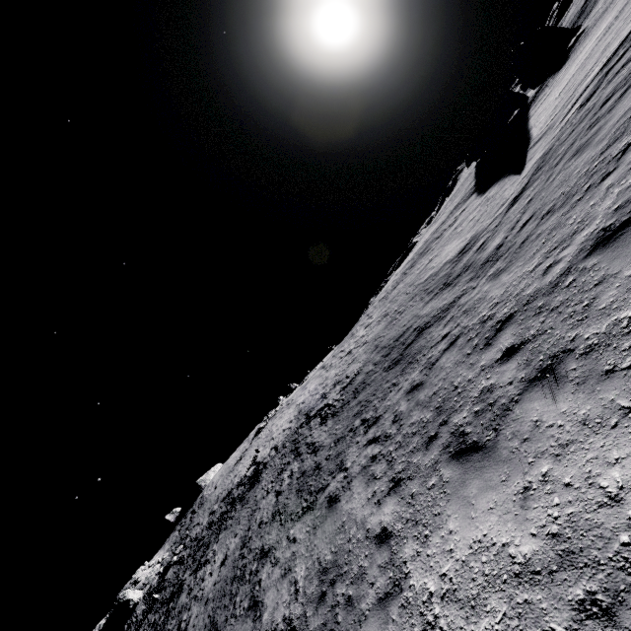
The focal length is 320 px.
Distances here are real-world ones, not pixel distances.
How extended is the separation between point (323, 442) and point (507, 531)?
39.9 ft

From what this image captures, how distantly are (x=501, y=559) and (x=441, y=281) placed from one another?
13718mm

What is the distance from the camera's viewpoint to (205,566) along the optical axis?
19.9m

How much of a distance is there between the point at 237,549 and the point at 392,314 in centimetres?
1538

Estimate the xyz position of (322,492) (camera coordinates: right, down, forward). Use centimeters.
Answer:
(25, 607, 1081)

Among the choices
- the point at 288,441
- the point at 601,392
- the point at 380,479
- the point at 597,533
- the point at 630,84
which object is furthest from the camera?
the point at 288,441

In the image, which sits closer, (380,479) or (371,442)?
(380,479)

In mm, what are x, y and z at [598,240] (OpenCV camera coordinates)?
(4622, -1230, 5145)

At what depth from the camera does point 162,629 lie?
19.2 meters

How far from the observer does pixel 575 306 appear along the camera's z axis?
472 centimetres

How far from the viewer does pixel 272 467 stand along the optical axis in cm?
2127

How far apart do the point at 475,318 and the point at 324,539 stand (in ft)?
23.0

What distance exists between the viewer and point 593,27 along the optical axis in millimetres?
21750

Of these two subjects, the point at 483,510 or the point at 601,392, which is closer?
the point at 601,392

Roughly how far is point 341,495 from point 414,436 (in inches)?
133

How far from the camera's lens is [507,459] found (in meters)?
4.16

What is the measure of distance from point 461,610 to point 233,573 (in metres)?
13.8

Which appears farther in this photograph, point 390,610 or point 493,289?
point 493,289

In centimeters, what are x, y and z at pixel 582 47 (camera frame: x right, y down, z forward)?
(1709, -1715, 2022)

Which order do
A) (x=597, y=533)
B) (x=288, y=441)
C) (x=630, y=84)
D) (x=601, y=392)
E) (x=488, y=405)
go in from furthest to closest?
(x=288, y=441) → (x=630, y=84) → (x=488, y=405) → (x=601, y=392) → (x=597, y=533)

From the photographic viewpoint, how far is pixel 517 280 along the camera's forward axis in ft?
23.8

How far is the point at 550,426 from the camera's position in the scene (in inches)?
150

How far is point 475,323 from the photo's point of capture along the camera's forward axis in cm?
791
